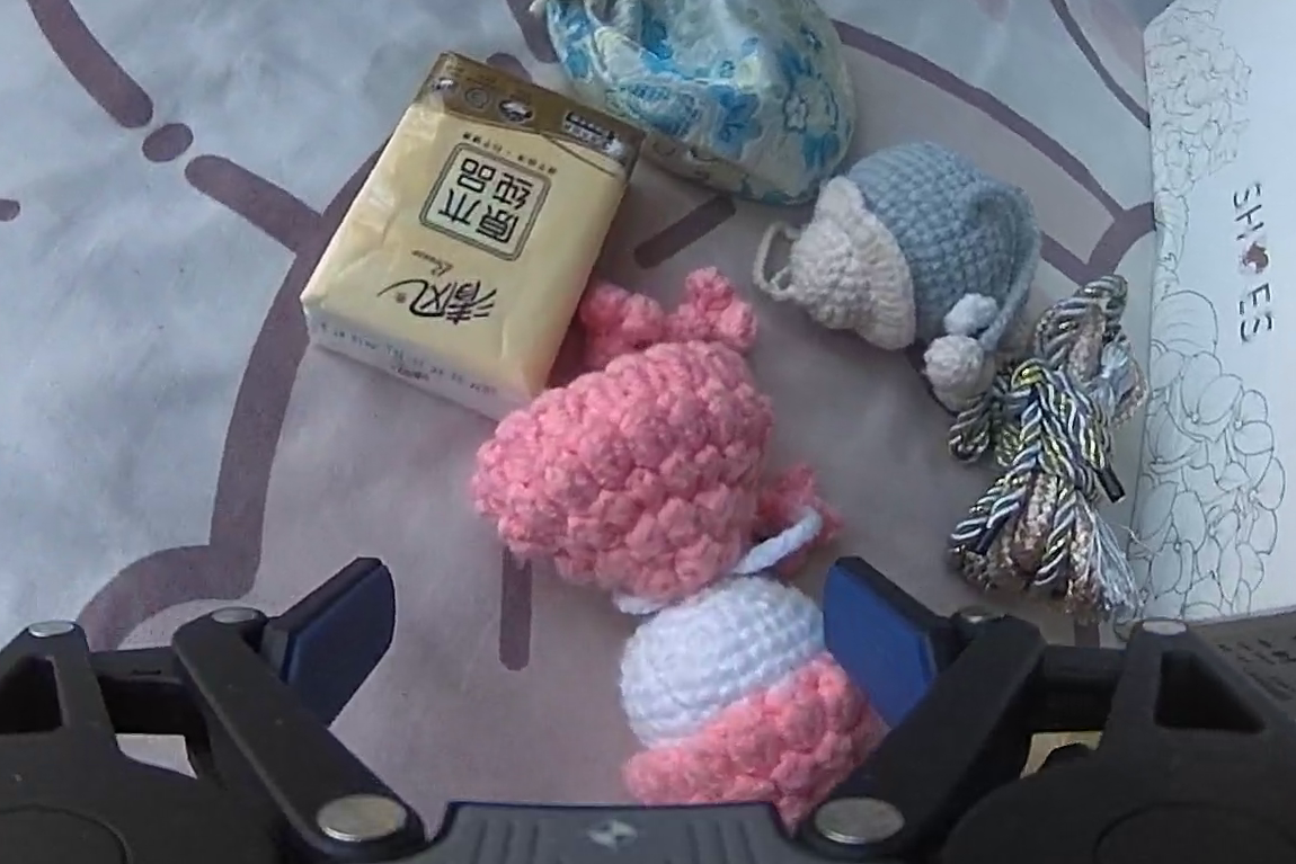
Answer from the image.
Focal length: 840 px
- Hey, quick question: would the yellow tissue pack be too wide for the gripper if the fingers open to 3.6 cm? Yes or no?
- yes
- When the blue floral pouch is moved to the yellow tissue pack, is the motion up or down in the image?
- down
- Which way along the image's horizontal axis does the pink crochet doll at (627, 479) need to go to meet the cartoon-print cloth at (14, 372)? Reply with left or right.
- left
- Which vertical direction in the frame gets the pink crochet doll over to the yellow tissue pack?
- up
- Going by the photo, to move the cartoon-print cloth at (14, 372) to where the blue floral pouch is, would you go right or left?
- right
